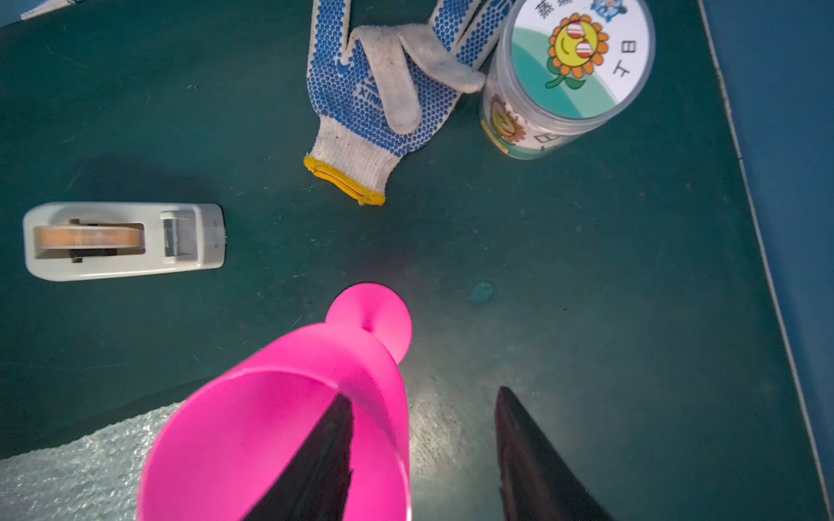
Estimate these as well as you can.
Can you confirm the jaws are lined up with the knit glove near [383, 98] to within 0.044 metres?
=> no
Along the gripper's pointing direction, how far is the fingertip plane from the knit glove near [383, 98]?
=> 192 millimetres
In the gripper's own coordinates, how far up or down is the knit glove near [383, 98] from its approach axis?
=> 86 millimetres up
